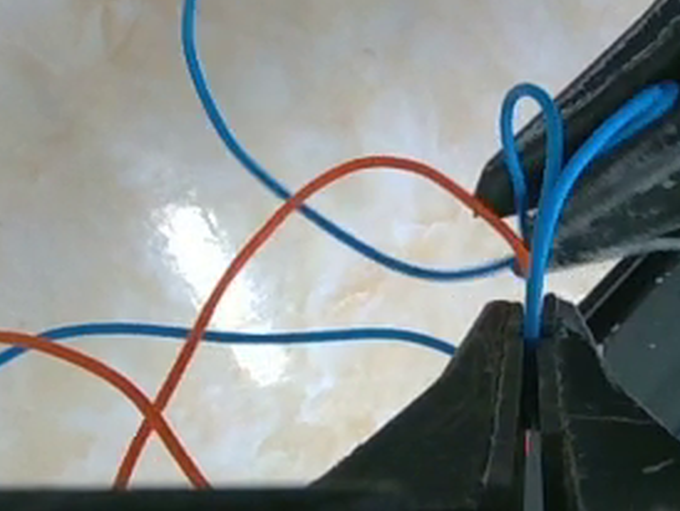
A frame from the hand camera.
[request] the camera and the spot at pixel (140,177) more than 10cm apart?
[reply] yes
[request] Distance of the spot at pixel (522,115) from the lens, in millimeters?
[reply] around 335mm
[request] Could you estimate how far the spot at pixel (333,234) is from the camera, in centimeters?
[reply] around 30.0cm
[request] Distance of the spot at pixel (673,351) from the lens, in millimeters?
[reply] around 393mm
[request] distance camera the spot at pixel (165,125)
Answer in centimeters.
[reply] around 26.9cm
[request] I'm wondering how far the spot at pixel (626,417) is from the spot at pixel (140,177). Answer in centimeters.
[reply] around 19.3cm
